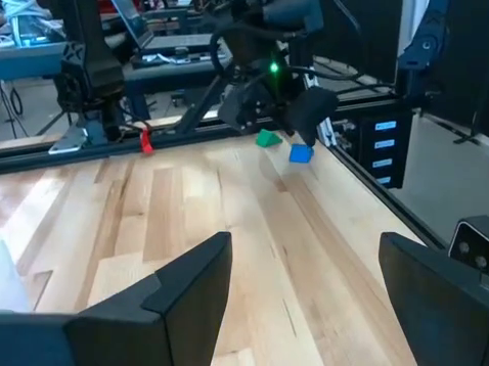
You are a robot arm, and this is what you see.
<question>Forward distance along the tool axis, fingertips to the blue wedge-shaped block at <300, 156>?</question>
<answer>38.5 cm forward.</answer>
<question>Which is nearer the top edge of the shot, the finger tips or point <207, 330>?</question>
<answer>The finger tips.</answer>
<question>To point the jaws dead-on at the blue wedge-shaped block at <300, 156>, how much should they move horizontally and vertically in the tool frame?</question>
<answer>2.3 cm right, then 7.1 cm down.</answer>
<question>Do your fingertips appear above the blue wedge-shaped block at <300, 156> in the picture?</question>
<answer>No.</answer>
